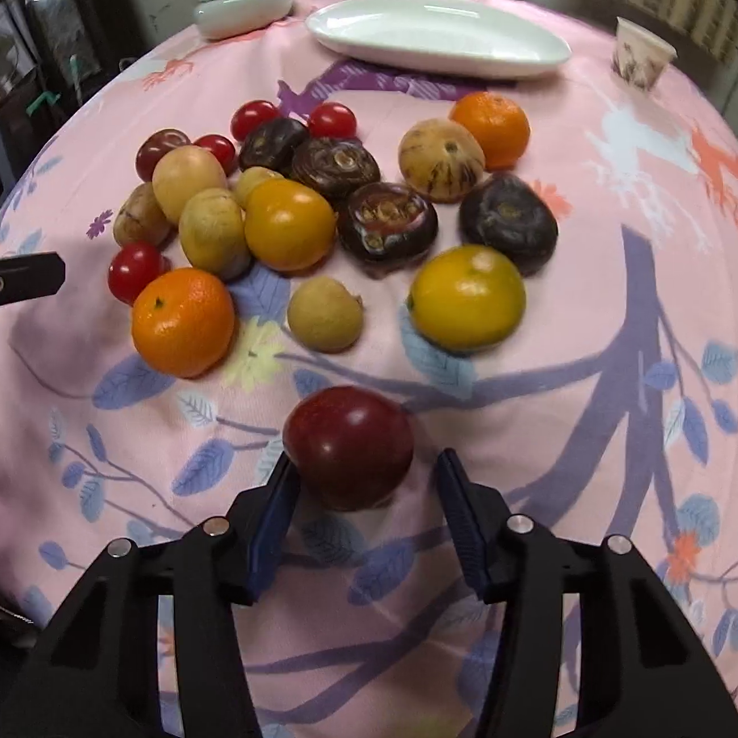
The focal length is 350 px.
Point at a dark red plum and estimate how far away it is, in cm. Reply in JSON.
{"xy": [349, 446], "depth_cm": 9.4}
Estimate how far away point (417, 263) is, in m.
0.15
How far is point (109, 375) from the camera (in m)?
0.14
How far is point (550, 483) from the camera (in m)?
0.12
